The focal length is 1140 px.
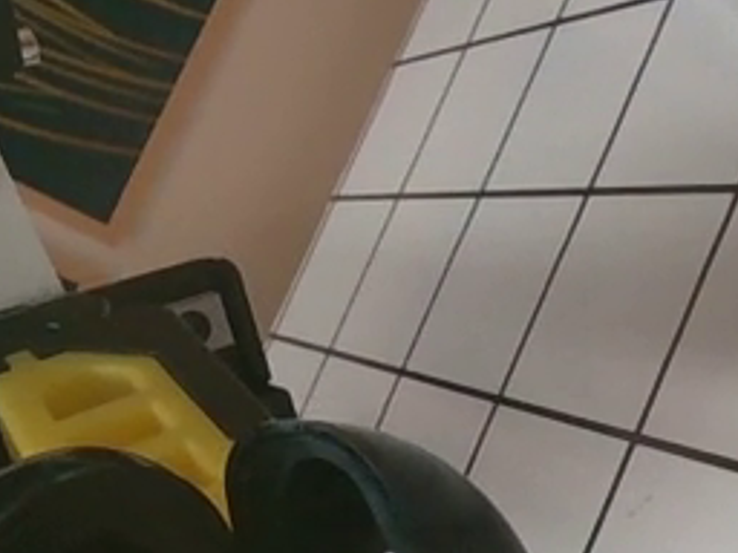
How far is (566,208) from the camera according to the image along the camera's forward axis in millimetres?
513

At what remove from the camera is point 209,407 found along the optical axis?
13.9 centimetres

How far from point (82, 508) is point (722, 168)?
37.7 cm

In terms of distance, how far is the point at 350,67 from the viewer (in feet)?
2.784

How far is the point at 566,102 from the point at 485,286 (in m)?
0.099

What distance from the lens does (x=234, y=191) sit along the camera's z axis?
0.824 metres

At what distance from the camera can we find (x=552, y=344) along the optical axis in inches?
18.62

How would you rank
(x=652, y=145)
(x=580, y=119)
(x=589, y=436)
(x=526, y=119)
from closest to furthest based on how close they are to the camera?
(x=589, y=436) < (x=652, y=145) < (x=580, y=119) < (x=526, y=119)

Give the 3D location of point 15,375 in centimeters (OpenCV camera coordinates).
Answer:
(-4.2, 1.2, 14.6)

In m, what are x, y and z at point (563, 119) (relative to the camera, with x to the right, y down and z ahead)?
(0.095, -0.075, 0.554)

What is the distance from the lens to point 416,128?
0.713 metres

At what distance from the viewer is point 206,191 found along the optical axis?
0.817 meters

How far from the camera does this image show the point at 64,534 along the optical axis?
8.8 cm

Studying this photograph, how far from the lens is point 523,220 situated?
54.4 centimetres

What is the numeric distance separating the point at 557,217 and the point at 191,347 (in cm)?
38.0

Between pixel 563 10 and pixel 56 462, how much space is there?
0.555 m

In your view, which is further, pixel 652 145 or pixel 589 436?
pixel 652 145

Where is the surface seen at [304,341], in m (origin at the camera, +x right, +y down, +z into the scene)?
(-0.038, 0.041, 0.713)

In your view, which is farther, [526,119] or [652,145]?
[526,119]

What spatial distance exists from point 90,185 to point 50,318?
648mm

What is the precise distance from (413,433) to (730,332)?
0.201m

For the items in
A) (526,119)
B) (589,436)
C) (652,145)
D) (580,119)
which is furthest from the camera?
(526,119)
